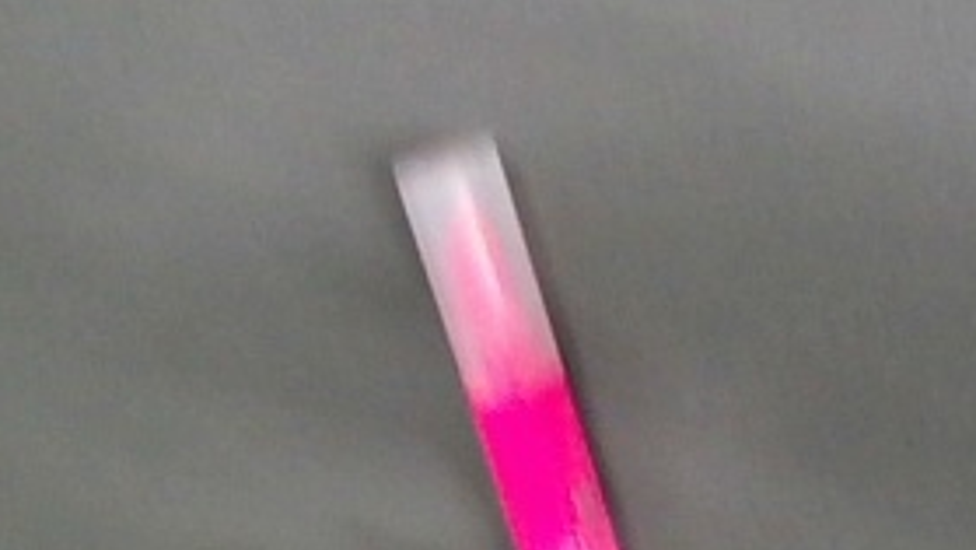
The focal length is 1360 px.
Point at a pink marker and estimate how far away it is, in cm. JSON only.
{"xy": [456, 194], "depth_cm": 20.0}
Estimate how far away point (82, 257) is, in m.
0.21
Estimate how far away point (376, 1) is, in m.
0.20
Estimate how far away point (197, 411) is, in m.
0.22
